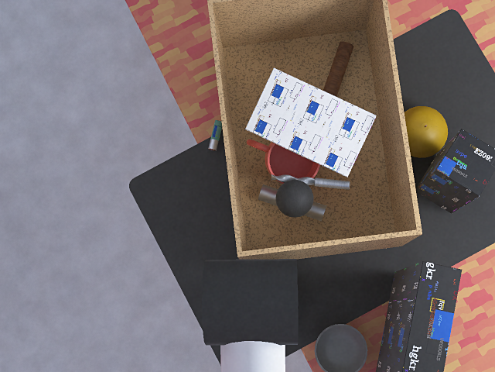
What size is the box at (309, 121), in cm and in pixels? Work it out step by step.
True size ≈ 16.6 cm
Edge pixels: (259, 98), (361, 146)
Size in pixels = √((361 - 259)² + (146 - 98)²) = 113 px
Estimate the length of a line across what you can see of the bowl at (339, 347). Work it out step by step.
True size ≈ 8.3 cm
Edge pixels: (315, 347), (366, 347)
Size in pixels = 366 - 315 = 51 px
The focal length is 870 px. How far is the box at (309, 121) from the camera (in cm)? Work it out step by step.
Depth = focal length · true size / size in pixels = 870 · 16.6 / 113 = 127.8 cm
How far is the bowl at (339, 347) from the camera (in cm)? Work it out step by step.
Depth = focal length · true size / size in pixels = 870 · 8.3 / 51 = 141.6 cm
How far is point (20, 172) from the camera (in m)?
2.137
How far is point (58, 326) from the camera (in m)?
2.078
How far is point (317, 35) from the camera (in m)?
1.480
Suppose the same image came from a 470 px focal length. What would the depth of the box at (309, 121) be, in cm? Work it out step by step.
Depth = focal length · true size / size in pixels = 470 · 16.6 / 113 = 69.0 cm
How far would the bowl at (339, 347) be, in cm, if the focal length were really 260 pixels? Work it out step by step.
Depth = focal length · true size / size in pixels = 260 · 8.3 / 51 = 42.3 cm
